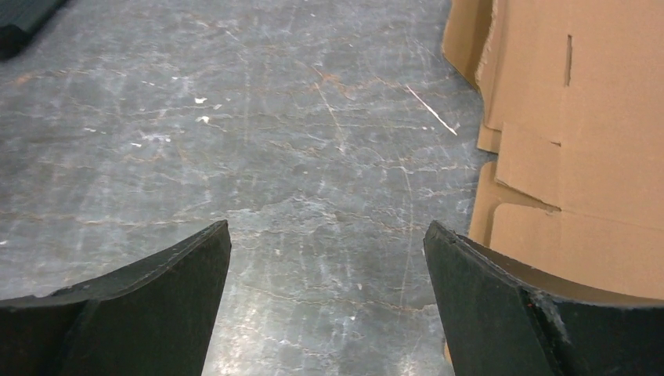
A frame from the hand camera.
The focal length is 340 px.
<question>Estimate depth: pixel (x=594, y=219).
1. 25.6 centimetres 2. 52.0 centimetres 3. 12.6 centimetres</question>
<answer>1. 25.6 centimetres</answer>
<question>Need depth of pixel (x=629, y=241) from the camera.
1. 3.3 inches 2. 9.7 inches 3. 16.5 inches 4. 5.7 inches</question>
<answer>2. 9.7 inches</answer>
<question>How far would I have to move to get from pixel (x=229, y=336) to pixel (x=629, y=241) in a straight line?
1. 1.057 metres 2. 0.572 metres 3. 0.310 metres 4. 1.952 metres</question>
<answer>3. 0.310 metres</answer>
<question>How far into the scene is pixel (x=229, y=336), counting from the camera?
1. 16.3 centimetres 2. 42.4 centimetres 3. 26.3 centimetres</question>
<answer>3. 26.3 centimetres</answer>
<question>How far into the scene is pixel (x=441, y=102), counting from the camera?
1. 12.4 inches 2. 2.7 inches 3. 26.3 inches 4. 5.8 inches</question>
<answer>1. 12.4 inches</answer>
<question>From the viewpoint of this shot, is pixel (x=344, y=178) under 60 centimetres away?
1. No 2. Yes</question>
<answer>2. Yes</answer>
